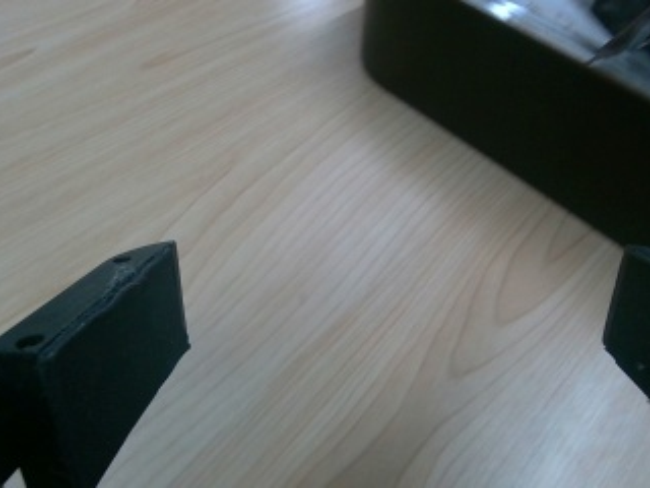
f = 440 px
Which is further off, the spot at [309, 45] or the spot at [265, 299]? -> Depth comparison of the spot at [309, 45] and the spot at [265, 299]: the farther is the spot at [309, 45].
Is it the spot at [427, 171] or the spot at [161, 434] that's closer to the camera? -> Comparing how far the spot at [427, 171] and the spot at [161, 434] are from the camera, the nearer is the spot at [161, 434].
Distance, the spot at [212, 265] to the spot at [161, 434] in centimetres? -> A string stretched from the spot at [212, 265] to the spot at [161, 434] would measure 6.3 centimeters.
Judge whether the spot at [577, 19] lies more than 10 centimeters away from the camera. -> yes
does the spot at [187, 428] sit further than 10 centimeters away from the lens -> yes
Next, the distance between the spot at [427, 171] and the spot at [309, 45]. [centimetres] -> Going straight from the spot at [427, 171] to the spot at [309, 45] covers 11.4 centimeters.
